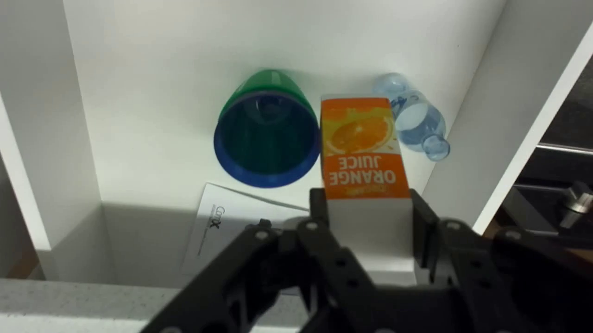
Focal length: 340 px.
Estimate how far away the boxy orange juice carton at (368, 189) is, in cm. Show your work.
Real size ~ 3.8 cm
Edge pixels: (326, 196), (407, 184)
Size in the image = sqrt((407 - 326)**2 + (196 - 184)**2) = 82 px
Depth = focal length * real size / size in the image = 340 * 3.8 / 82 = 15.8 cm
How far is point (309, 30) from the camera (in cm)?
29.4
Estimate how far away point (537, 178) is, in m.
0.538
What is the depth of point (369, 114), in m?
0.184
